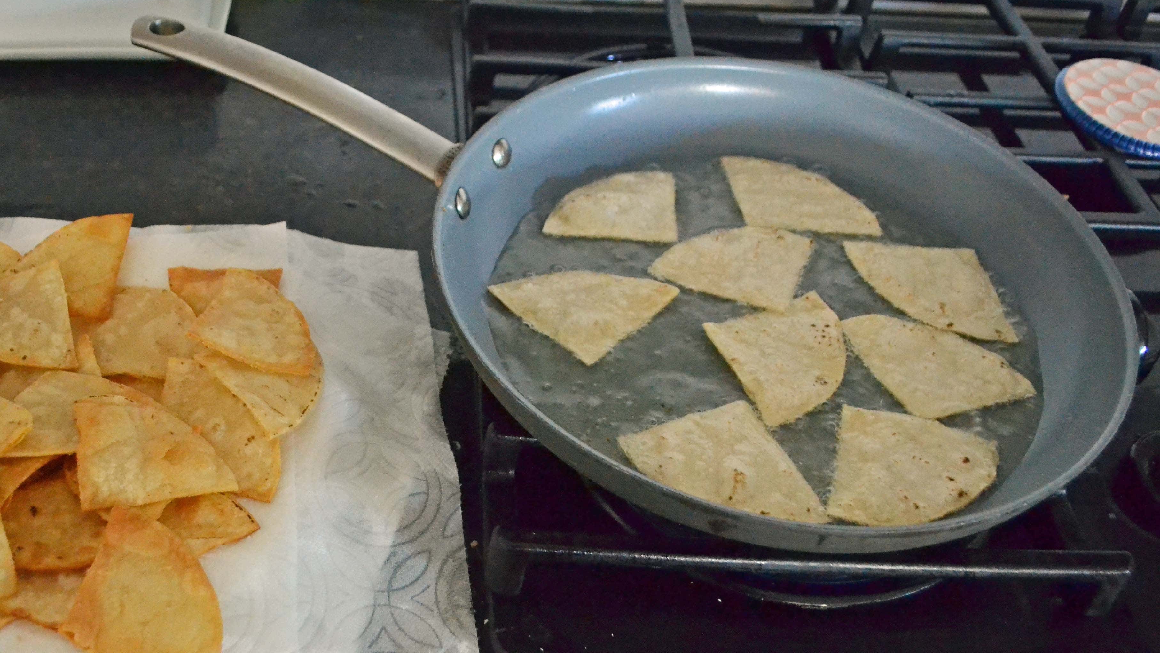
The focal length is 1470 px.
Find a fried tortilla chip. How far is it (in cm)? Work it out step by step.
Location: (725, 464)
Opposite edges: (623, 435), (825, 514)
Apparent size = sqrt((825 - 623)**2 + (514 - 435)**2) = 217 px
Real size ~ 8.3 cm
Depth = focal length * real size / apparent size = 1470 * 8.3 / 217 = 56.2 cm
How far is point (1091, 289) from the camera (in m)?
0.607
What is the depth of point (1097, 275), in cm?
60.5
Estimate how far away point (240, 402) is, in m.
0.576
